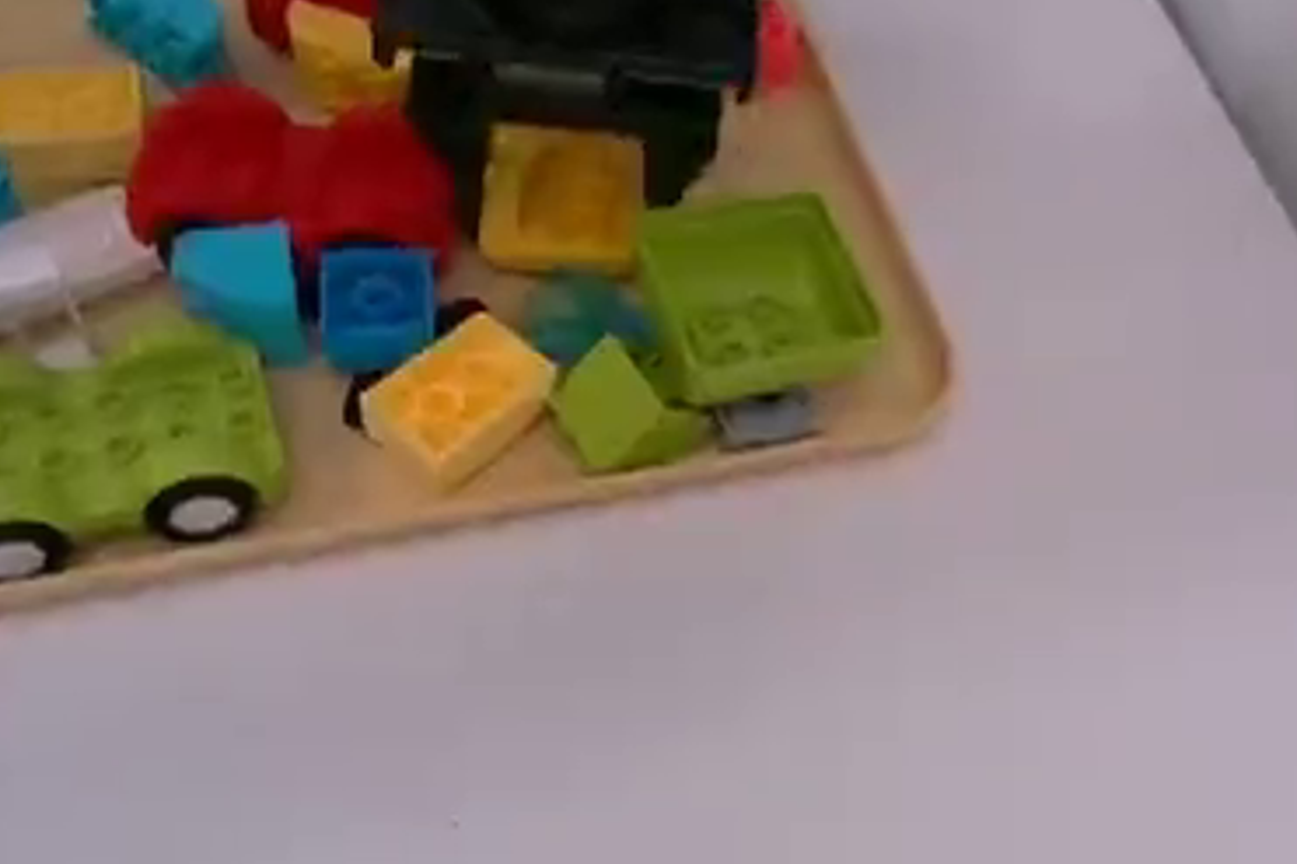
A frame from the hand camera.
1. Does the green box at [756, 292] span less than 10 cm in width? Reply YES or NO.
YES
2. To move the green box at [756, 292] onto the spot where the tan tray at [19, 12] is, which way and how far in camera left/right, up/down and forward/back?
26.6 cm to the left, then 10.8 cm up, then 5.0 cm forward
